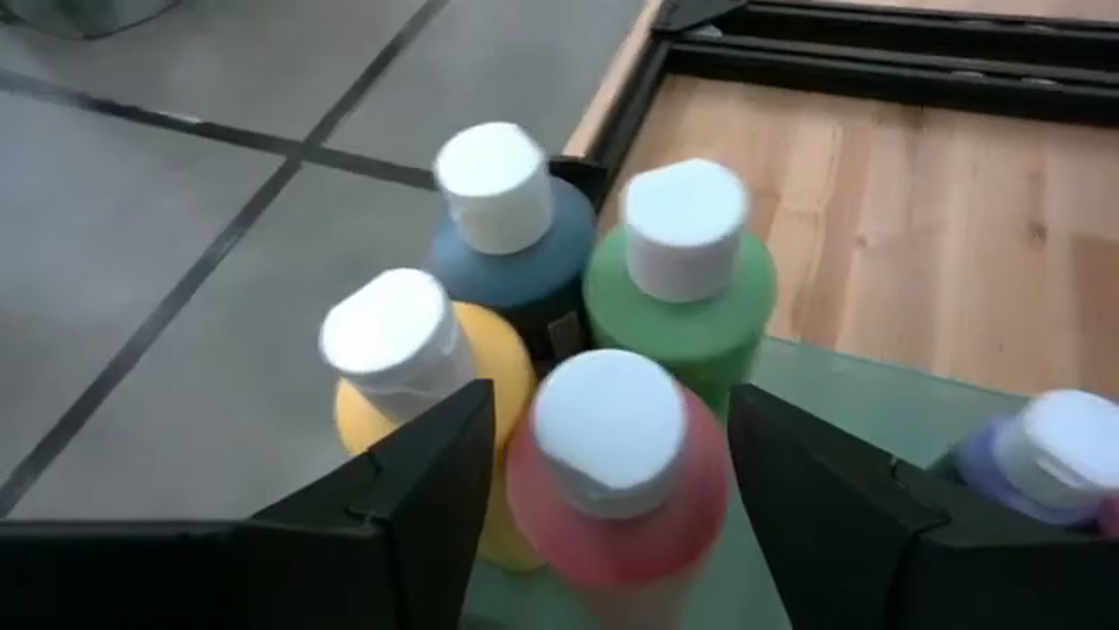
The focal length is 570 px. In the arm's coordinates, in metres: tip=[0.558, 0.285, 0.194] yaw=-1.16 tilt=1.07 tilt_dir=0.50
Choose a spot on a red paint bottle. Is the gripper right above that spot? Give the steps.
Red paint bottle: pixel (616, 473)
Spot straight below the gripper: (616, 420)
Gap right in the picture ~ -0.001 m
Gap up in the picture ~ -0.014 m
Picture right, in the arm's axes = (cos(yaw), sin(yaw)) = (cos(-1.16), sin(-1.16)) = (0.399, -0.917)
Picture up, in the arm's axes = (-sin(yaw), cos(yaw)) = (0.917, 0.399)
Move = gap right * picture right + gap up * picture up = -0.001 * (0.399, -0.917) + (-0.014) * (0.917, 0.399) = (-0.013, -0.005) m
Target = tip + move = (0.558, 0.285) + (-0.013, -0.005) = (0.545, 0.280) m
Length of the move = sqrt((-0.013)**2 + (-0.005)**2) = 0.014 m
Lined up (within 0.02 m)? 0.014 < 0.02, so yes
